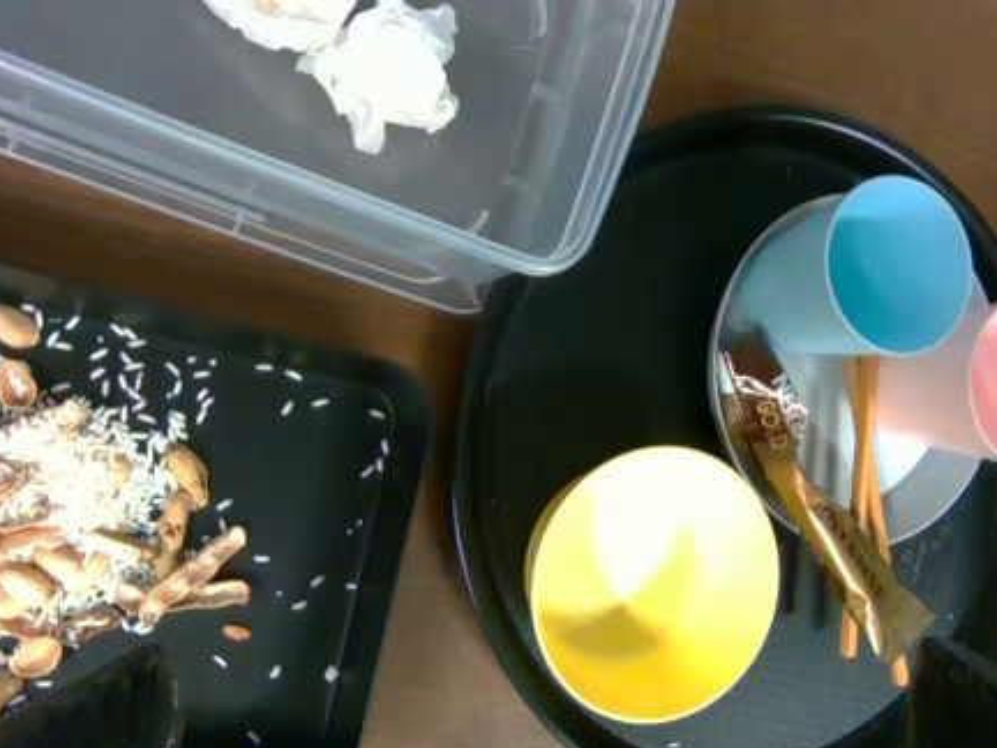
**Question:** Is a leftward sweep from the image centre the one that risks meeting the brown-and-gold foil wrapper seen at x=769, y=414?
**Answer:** No

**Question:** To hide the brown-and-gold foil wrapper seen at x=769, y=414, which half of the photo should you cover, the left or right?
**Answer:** Right

